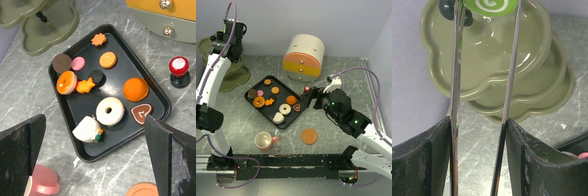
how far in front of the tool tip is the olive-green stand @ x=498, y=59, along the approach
Roughly 10.6 centimeters

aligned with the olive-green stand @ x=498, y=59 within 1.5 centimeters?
Nope

